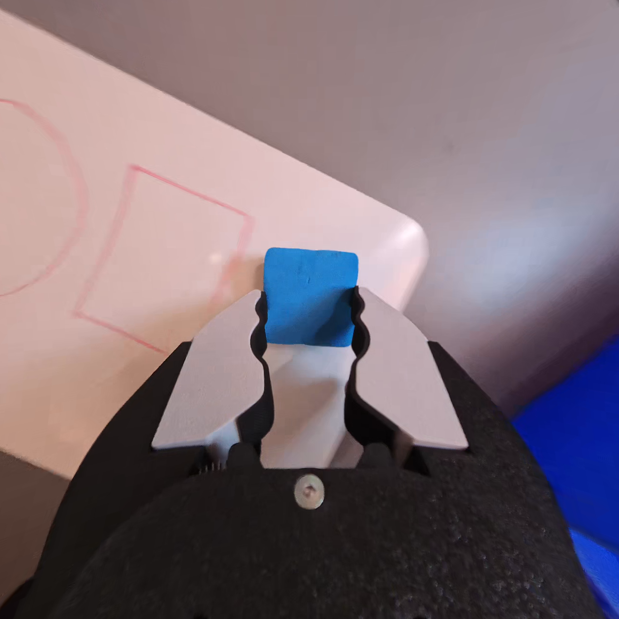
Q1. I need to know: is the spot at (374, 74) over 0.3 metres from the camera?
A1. no

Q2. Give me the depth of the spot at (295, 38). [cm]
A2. 15.3 centimetres

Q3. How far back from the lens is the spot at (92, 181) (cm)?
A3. 15.1 centimetres

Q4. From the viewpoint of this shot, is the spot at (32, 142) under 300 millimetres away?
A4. yes

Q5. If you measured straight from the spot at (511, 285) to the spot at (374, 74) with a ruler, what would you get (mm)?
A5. 153 millimetres

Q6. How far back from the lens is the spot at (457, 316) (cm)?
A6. 16.1 centimetres

